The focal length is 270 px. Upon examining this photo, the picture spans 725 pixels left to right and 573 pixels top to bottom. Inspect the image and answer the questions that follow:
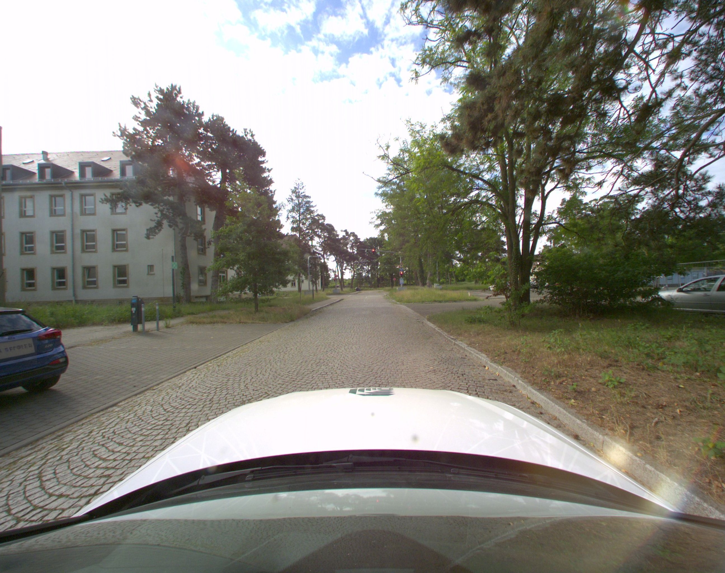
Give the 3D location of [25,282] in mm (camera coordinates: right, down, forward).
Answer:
(-33068, -209, 26215)

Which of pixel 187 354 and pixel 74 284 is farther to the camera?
pixel 74 284

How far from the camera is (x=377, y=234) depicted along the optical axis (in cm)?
1360

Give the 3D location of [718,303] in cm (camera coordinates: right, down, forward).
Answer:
(1076, 57, 831)

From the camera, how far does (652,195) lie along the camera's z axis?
7.19m

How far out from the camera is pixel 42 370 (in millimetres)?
4268

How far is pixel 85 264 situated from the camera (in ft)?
85.3

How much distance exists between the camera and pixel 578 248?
39.9 feet

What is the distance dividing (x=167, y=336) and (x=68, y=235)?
2775cm

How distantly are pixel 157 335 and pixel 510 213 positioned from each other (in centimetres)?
1330

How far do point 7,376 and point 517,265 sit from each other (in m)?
12.0

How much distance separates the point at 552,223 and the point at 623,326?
5168 millimetres

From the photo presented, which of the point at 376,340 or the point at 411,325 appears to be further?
the point at 411,325

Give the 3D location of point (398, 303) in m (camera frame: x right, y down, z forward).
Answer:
(2.68, 1.62, 23.60)

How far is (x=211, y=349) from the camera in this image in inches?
304

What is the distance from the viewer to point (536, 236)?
10.8 meters

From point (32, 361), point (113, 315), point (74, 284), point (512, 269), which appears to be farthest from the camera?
point (74, 284)

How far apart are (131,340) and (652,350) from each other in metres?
13.3

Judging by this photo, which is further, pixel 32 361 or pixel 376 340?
pixel 376 340

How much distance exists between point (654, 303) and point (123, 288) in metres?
36.7

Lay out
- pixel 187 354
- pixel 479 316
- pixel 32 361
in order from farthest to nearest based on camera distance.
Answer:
pixel 479 316 → pixel 187 354 → pixel 32 361

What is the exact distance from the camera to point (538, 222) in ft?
35.9

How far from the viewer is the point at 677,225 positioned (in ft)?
25.4
